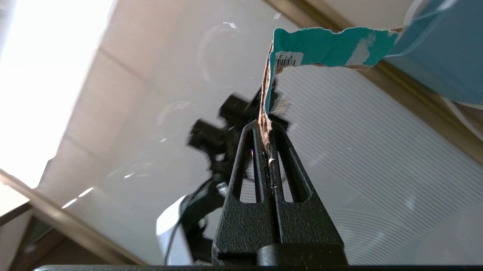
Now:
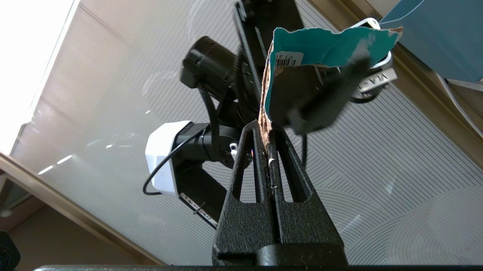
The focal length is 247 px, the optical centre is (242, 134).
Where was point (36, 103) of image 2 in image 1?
[61, 140]
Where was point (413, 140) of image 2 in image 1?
[429, 154]
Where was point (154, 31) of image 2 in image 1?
[168, 66]
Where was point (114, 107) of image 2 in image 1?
[132, 139]
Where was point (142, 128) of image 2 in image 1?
[159, 158]
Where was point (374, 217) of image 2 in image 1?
[397, 234]
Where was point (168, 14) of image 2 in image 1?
[180, 51]
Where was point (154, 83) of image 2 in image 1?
[170, 114]
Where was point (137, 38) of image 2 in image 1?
[152, 75]
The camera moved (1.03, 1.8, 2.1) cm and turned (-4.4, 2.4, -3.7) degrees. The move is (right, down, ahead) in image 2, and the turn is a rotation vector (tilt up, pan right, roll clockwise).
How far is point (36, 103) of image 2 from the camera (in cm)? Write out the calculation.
In image 1: (61, 140)
Lens distortion: small
Corrected for the turn = (61, 140) rotated by (4.4, -2.4, 3.7) degrees = (45, 108)
Shift in x = 45 - 36 = 9 px, too small to triangulate
Depth ≈ 87.1 cm
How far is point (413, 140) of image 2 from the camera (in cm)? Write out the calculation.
In image 1: (429, 154)
Lens distortion: small
Corrected for the turn = (429, 154) rotated by (4.4, -2.4, 3.7) degrees = (411, 146)
Shift in y = 146 - 140 = 6 px, too small to triangulate
Depth ≈ 68.1 cm
